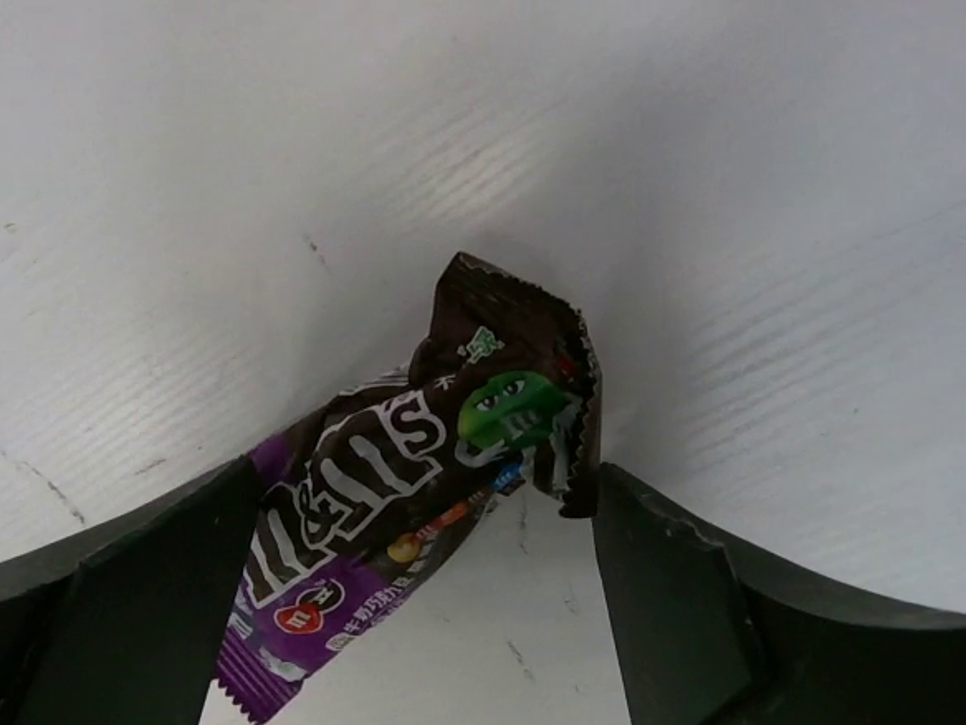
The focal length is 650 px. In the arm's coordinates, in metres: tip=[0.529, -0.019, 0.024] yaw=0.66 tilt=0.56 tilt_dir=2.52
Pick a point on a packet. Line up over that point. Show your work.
Packet: pixel (381, 480)
Where the gripper would land: (423, 479)
Error right in the image ≈ -0.004 m
Error up in the image ≈ 0.007 m
Image right, in the arm's axes = (cos(yaw), sin(yaw)) = (cos(0.66), sin(0.66)) = (0.790, 0.613)
Image up, in the arm's axes = (-sin(yaw), cos(yaw)) = (-0.613, 0.790)
Move = error right × image right + error up × image up = -0.004 × (0.790, 0.613) + 0.007 × (-0.613, 0.790) = (-0.007, 0.003) m
Target = tip + move = (0.529, -0.019) + (-0.007, 0.003) = (0.522, -0.016) m
Distance to move = √((-0.007)² + 0.003²) = 0.008 m
Already lined up (within 0.02 m)? 0.008 < 0.02, so yes
